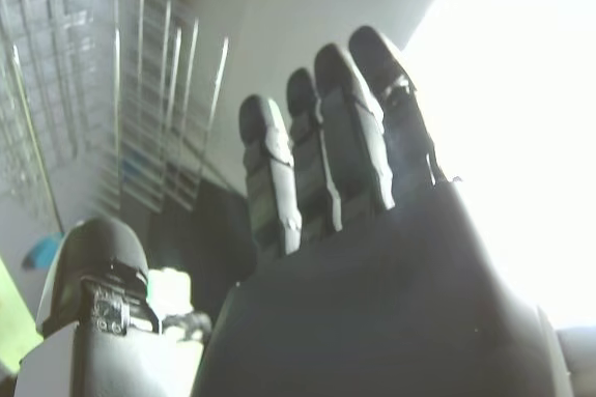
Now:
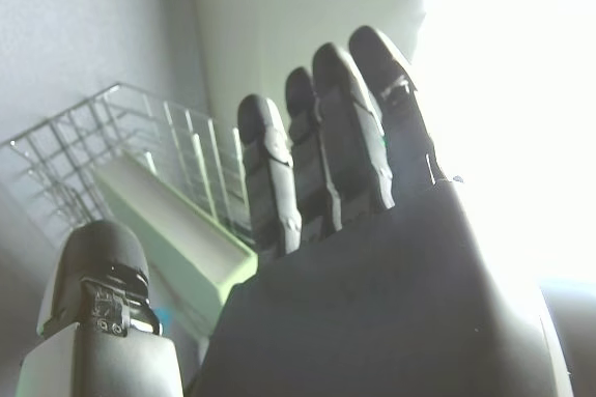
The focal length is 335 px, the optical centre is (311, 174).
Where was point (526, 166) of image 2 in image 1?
[470, 170]
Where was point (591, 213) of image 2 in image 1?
[507, 224]
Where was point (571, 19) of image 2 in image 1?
[558, 46]
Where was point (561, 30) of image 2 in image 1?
[546, 54]
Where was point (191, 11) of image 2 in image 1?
out of view
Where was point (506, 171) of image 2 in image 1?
[452, 171]
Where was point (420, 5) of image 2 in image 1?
out of view
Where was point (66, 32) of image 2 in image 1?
out of view
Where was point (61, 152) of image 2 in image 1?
out of view
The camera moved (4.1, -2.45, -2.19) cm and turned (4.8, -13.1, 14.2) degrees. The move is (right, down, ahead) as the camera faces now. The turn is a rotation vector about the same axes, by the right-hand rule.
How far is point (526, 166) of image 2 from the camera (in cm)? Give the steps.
Match in image 1: (470, 170)
Lens distortion: small
Corrected for the turn = (470, 170) rotated by (-4.8, 13.1, -14.2) degrees = (572, 144)
Shift in x = 572 - 526 = 46 px
Pixels from centre = 572 - 311 = 261 px
Depth = (focal length * move right - pixels from centre * move ahead) / shift = (335 * 4.1 - 261 * (-2.19)) / 46 = (1373.5 - (-571.59)) / 46 = 1945.09 / 46 = 42.3 cm
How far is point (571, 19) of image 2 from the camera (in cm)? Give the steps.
Match in image 1: (558, 46)
Lens distortion: small
Corrected for the turn = (558, 46) rotated by (-4.8, 13.1, -14.2) degrees = (640, -22)
Shift in x = 640 - 571 = 69 px
Pixels from centre = 640 - 311 = 329 px
Depth = (focal length * move right - pixels from centre * move ahead) / shift = (335 * 4.1 - 329 * (-2.19)) / 69 = (1373.5 - (-720.51)) / 69 = 2094.01 / 69 = 30.3 cm
